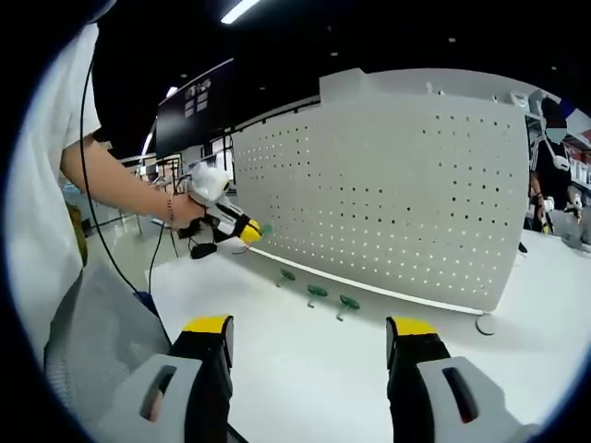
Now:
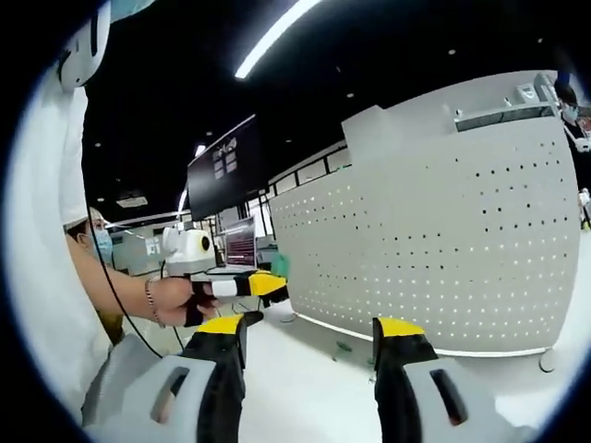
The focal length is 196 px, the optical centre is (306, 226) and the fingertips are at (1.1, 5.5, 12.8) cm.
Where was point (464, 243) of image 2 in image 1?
[417, 204]
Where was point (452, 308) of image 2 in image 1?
[399, 262]
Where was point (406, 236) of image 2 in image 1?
[361, 189]
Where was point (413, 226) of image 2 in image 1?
[369, 180]
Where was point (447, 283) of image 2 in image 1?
[395, 238]
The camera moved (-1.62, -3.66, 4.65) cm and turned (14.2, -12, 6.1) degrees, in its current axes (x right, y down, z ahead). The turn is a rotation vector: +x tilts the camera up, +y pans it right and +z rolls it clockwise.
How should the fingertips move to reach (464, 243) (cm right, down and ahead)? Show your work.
Same point in image 1: (417, 204)
Lens distortion: too large to triangulate
Depth ≈ 21.4 cm
Right of the camera ≈ 22.9 cm
Down from the camera ≈ 2.3 cm
From the fingertips = (right, down, depth) − fingertips = (22.9, 2.3, 21.4) − (1.1, 5.5, 12.8) = (21.8, -3.2, 8.6) cm
Between the fingers? no
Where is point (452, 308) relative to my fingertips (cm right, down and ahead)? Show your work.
Same point in image 1: (399, 262)
Lens distortion: too large to triangulate
Depth ≈ 23.1 cm
Right of the camera ≈ 23.8 cm
Down from the camera ≈ 13.3 cm
From the fingertips = (right, down, depth) − fingertips = (23.8, 13.3, 23.1) − (1.1, 5.5, 12.8) = (22.7, 7.8, 10.3) cm
Between the fingers? no
